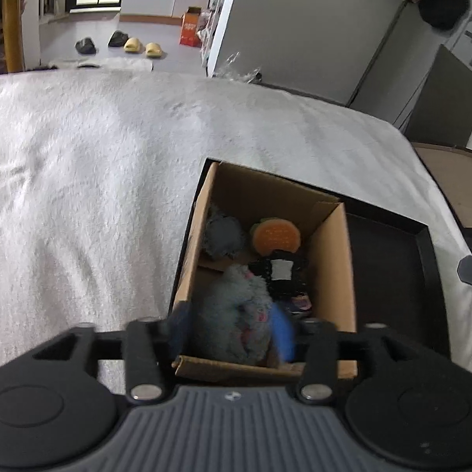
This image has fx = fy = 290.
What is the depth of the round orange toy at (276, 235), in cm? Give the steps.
Real size ≈ 5.4 cm
Opposite edges: (252, 238), (300, 233)
Size in pixels = √((300 − 252)² + (238 − 233)²) = 48 px
Distance = focal length × real size ÷ size in pixels = 290 × 5.4 ÷ 48 = 32.6 cm
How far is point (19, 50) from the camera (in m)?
0.66
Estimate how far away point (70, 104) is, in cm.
43.7
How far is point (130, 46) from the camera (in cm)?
144.1
